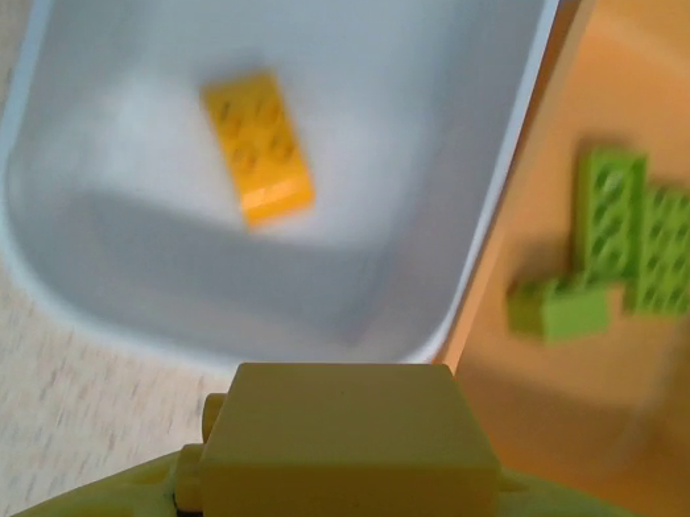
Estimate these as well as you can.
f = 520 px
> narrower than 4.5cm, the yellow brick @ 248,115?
Yes
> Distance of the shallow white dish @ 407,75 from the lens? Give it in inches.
9.4in
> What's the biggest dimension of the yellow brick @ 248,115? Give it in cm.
5.9cm
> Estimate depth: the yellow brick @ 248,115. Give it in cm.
21.0cm
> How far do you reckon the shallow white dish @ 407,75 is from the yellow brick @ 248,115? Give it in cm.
8.1cm
